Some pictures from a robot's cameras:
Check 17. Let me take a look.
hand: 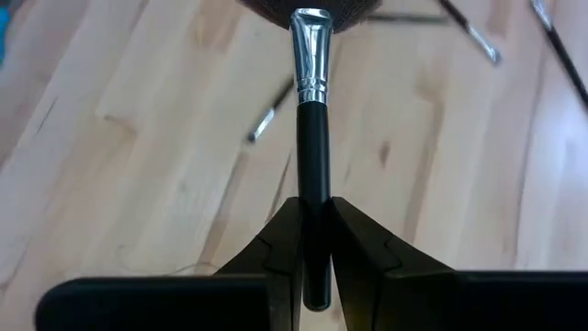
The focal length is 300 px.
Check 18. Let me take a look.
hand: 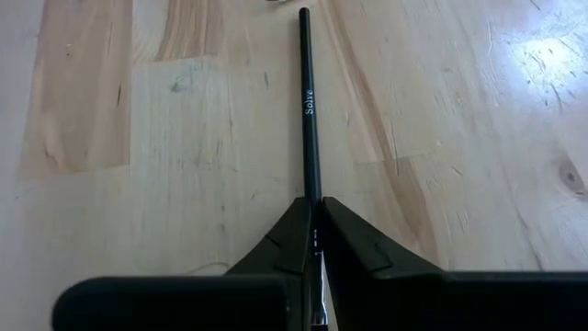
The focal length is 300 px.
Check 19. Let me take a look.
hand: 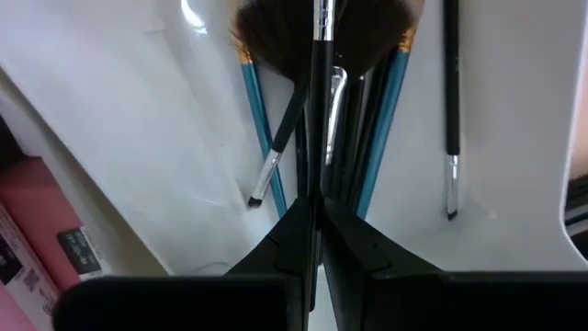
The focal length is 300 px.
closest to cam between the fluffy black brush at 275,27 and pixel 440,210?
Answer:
The fluffy black brush at 275,27
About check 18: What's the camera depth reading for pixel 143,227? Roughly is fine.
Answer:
11 centimeters
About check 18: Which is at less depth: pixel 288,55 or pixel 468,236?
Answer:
Pixel 468,236
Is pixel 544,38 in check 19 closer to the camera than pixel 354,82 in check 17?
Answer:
Yes
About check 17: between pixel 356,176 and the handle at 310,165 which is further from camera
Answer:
Pixel 356,176
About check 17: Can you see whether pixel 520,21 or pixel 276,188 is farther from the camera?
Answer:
Pixel 520,21
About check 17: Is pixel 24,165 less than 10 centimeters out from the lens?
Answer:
No
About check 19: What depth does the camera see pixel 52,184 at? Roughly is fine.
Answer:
10 centimeters
